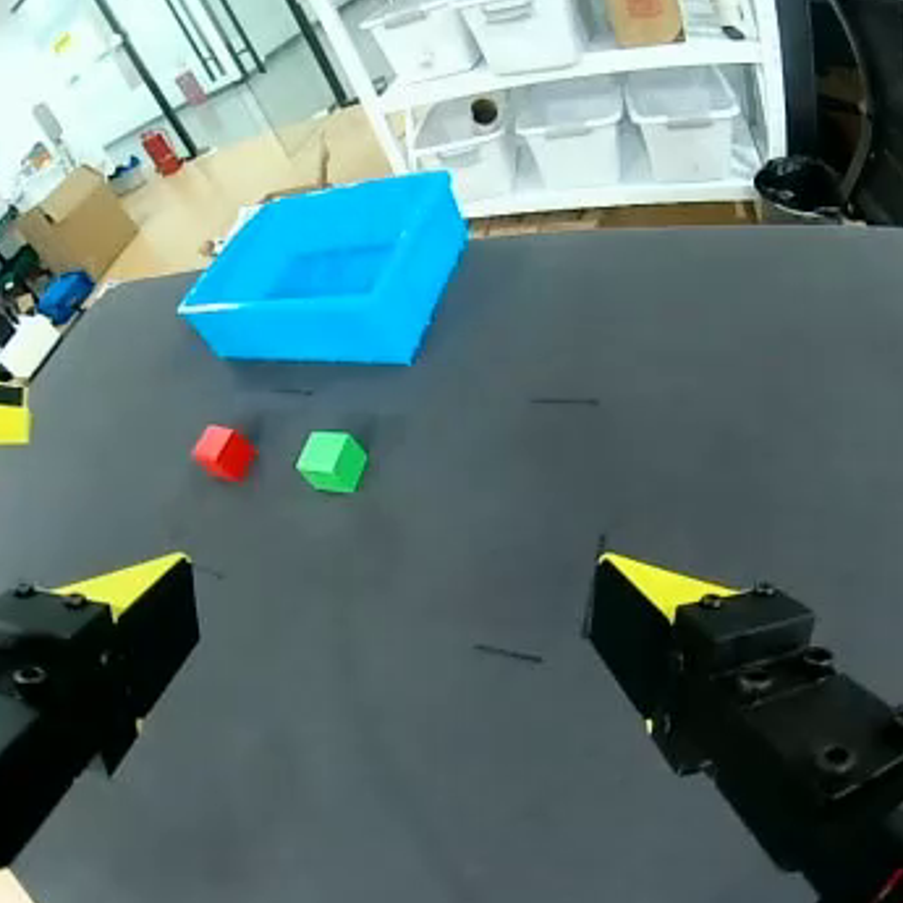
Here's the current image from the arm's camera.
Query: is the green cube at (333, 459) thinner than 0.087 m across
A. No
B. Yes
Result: B
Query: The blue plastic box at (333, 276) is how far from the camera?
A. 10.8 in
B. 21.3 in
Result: B
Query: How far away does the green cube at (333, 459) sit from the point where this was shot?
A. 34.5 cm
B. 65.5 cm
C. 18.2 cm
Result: A
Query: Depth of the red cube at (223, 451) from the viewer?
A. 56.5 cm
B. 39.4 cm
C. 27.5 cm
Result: B
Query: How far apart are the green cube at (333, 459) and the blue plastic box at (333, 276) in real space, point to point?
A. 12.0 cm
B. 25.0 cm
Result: B
